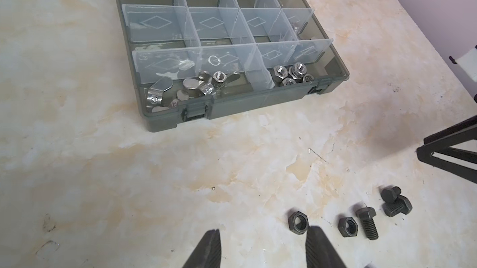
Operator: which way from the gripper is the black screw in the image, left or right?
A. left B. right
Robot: B
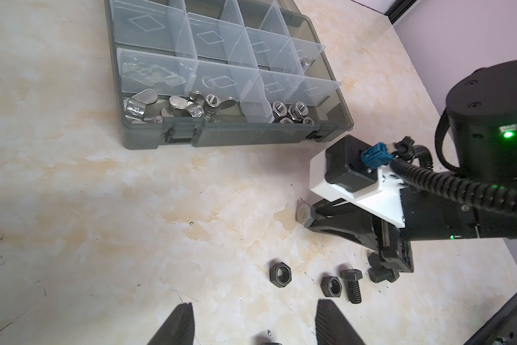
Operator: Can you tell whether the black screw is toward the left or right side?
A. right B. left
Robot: A
